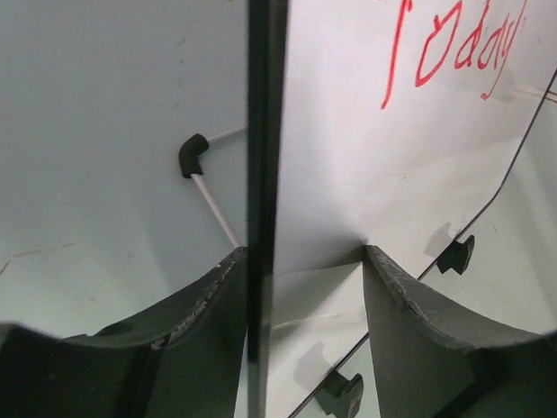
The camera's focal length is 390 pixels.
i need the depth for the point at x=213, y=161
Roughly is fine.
0.23 meters

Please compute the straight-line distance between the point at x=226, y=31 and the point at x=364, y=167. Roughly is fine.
0.18 meters

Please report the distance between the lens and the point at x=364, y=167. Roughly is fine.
0.12 meters

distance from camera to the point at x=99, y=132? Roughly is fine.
0.20 meters

